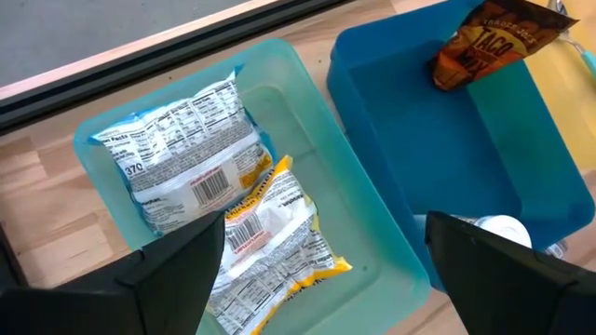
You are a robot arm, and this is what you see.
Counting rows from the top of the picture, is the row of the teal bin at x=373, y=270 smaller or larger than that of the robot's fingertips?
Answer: The row number is larger for the teal bin at x=373, y=270.
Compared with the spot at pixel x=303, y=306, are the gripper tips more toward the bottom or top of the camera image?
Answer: The gripper tips are closer to the top edge than the spot at pixel x=303, y=306.
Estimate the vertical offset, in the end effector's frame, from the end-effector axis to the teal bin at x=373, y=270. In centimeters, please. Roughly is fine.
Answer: It's 15 centimeters down in the gripper's frame.
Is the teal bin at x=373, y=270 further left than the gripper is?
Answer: no
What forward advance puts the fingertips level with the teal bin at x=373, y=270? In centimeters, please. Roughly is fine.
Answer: Estimated 16 centimeters.
